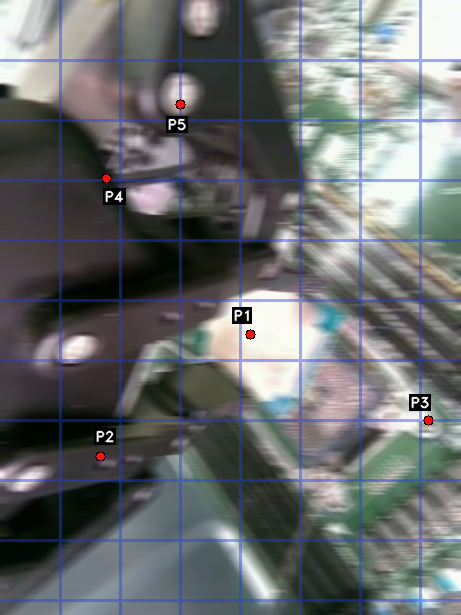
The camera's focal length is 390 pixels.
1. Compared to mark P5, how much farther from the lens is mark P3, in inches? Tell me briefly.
by 3.8 in
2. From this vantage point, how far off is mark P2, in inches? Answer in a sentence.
Its depth is about 3.2 in.
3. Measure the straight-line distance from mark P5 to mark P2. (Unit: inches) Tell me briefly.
About 2.8 in.
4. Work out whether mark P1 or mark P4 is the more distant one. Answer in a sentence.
Mark P1 sits farther back.
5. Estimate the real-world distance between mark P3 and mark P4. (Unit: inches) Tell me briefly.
Straight line: 6.1 in.
